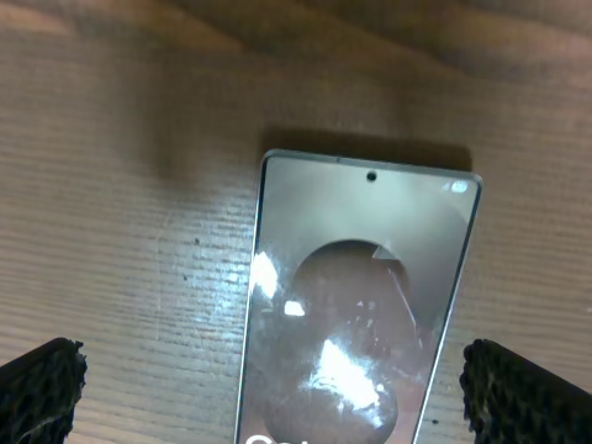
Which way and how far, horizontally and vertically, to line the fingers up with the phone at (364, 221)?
right: 0.033 m, up: 0.009 m
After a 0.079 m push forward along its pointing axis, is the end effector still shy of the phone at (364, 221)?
no
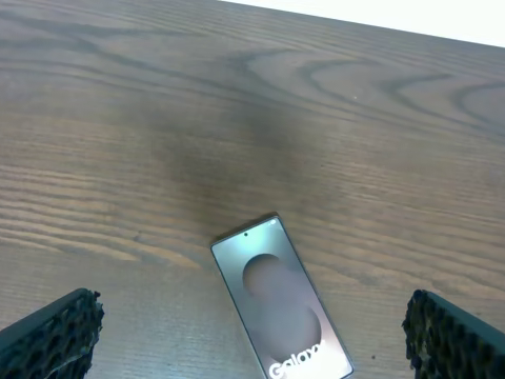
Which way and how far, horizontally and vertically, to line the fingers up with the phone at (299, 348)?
right: 0.040 m, down: 0.198 m
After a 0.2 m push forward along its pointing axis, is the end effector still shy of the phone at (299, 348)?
no
